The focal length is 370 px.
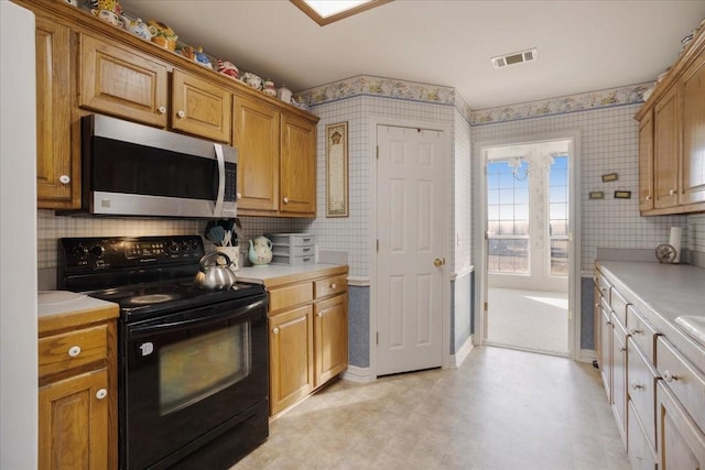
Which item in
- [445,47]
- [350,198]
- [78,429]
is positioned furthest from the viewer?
[350,198]

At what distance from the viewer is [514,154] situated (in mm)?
6547

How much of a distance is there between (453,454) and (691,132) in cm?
211

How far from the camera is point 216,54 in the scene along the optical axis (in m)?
2.50

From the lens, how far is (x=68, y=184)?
1.56 meters

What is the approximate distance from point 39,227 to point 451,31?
95.8 inches

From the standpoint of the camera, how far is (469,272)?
3.68 m

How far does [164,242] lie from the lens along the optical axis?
2180 mm

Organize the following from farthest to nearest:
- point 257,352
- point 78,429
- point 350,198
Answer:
point 350,198
point 257,352
point 78,429

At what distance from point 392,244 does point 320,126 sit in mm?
1168

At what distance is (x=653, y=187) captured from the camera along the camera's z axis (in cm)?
262

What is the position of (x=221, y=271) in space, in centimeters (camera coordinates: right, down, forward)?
(-70, 20, 198)

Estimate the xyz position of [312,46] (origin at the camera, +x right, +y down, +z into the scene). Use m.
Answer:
(-0.26, -1.24, 2.42)

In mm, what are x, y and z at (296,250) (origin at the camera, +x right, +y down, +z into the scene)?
(-433, 120, 2861)

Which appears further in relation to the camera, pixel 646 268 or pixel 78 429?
pixel 646 268

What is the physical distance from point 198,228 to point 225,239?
18 centimetres

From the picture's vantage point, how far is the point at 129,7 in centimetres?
196

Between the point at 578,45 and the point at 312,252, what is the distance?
237 centimetres

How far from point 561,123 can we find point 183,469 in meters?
3.79

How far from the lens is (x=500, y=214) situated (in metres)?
6.90

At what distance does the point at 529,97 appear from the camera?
3355mm

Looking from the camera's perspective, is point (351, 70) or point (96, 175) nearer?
point (96, 175)

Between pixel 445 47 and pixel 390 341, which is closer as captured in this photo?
pixel 445 47
